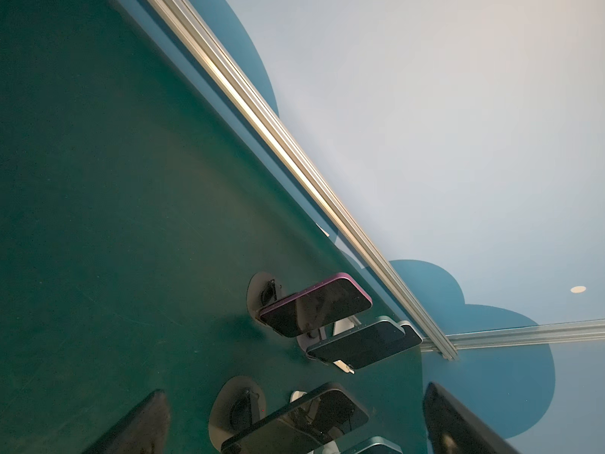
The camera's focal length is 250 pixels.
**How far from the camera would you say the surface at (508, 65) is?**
Roughly 35.2 centimetres.

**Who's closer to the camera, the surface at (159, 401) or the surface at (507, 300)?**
The surface at (159, 401).

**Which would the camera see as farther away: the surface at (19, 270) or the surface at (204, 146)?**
The surface at (204, 146).

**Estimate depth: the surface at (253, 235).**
Roughly 42.3 centimetres.

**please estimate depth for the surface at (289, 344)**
Roughly 40.4 centimetres.

